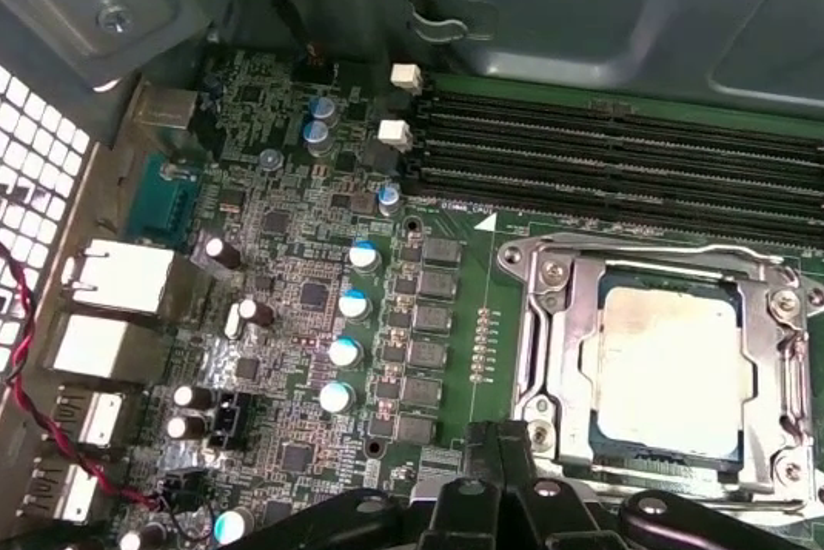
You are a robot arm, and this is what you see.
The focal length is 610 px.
For the cpu at (663,362), the width is 49 mm.
The metal-framed socket at (547,324) is at a depth of 179 mm.
